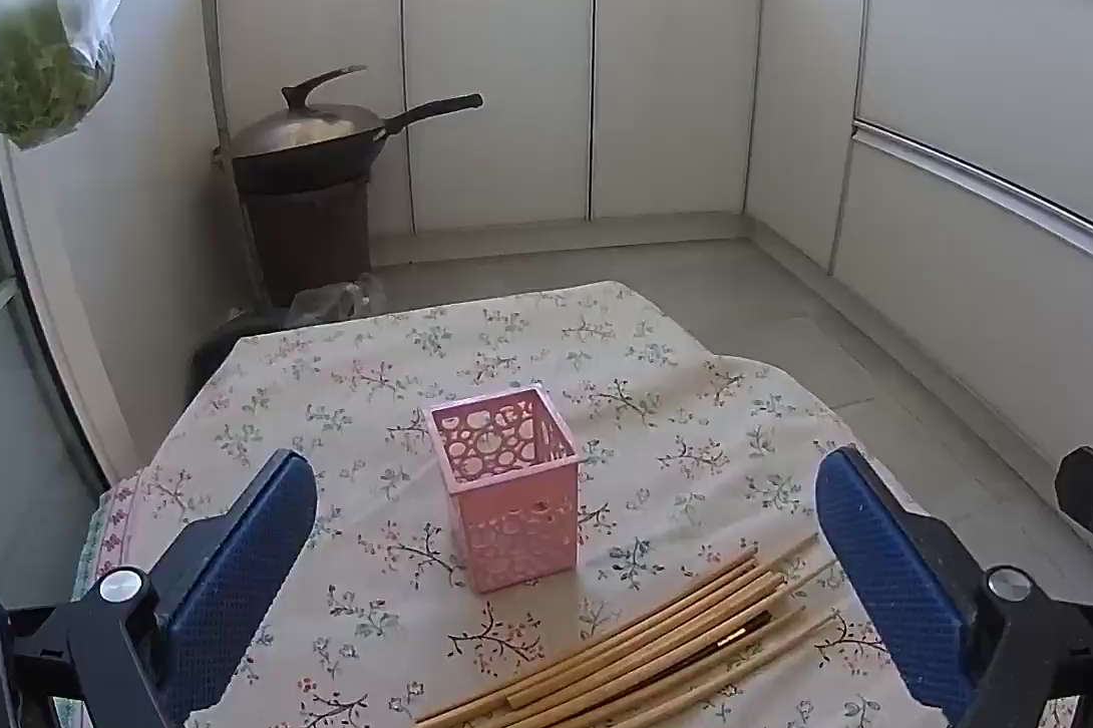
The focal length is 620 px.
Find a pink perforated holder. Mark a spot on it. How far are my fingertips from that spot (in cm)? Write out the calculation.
Where the fingertips would meet: pixel (569, 447), depth ≈ 13.1 cm
Pink perforated holder: pixel (505, 451), depth ≈ 38.8 cm
Forward = object depth − fingertip depth = 38.8 − 13.1 = 25.7 cm
Right of the fingertips ≈ -4.2 cm
Down from the fingertips ≈ 7.2 cm
Total distance = √(forward² + right² + down²) = √(25.7² + (-4.2)² + 7.2²) = 27.0 cm
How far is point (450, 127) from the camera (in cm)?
127.0
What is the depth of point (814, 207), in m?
1.220
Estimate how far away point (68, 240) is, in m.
0.533
